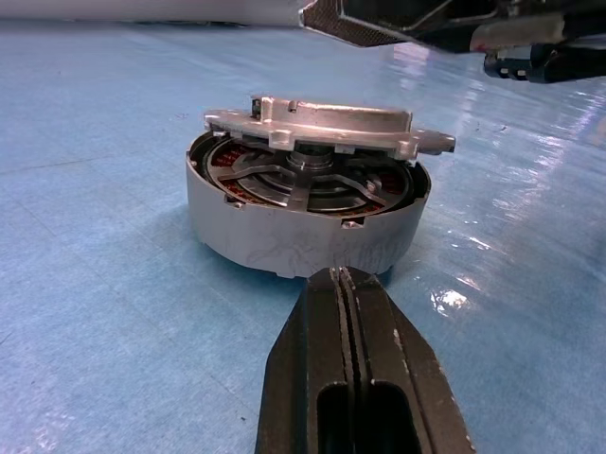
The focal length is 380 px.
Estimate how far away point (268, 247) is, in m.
0.121
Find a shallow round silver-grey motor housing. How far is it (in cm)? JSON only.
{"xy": [301, 188], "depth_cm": 12.8}
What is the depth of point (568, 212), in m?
0.237
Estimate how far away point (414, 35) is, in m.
0.117
